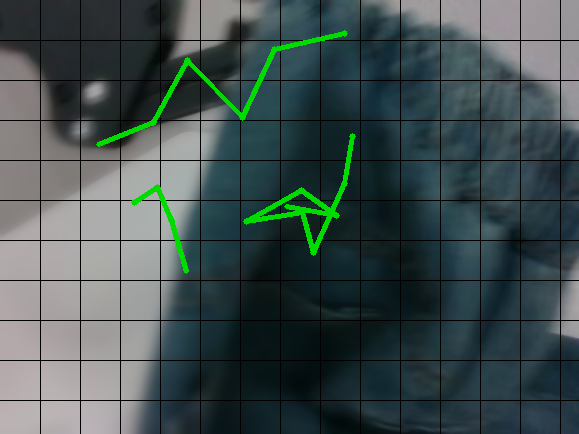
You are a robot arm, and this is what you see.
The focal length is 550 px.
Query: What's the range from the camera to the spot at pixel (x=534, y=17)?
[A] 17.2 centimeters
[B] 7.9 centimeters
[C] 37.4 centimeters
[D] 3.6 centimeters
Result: C
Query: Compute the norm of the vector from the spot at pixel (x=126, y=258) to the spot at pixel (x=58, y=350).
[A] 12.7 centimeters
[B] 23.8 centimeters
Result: A
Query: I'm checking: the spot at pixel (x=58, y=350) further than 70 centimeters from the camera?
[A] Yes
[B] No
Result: B
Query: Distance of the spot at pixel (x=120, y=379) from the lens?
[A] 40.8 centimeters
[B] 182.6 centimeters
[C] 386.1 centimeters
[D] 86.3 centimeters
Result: A
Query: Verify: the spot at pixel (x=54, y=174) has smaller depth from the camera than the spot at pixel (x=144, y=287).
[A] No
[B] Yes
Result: A
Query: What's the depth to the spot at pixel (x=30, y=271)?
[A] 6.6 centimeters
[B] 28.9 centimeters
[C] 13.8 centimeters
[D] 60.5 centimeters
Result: D
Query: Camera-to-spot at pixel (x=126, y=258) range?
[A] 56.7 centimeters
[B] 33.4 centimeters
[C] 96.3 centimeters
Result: A
